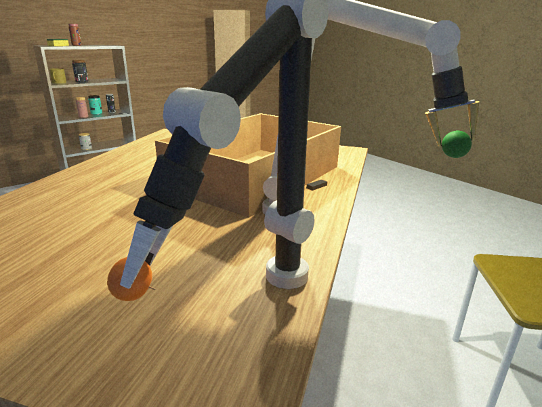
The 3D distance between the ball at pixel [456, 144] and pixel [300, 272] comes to 19.0 inches.
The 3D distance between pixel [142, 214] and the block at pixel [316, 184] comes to 37.0 inches.
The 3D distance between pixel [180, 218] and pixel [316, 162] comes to 36.8 inches.
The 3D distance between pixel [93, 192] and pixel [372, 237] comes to 76.8 inches.
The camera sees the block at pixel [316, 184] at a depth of 54.5 inches.
